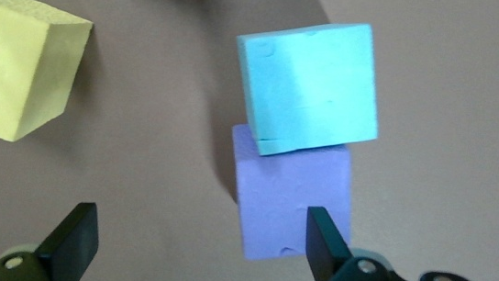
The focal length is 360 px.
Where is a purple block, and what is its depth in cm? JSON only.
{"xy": [291, 192], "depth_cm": 18.5}
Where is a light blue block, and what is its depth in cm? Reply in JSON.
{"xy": [307, 86], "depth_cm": 17.3}
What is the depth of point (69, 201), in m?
0.244
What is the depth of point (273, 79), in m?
0.172
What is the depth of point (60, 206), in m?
0.245
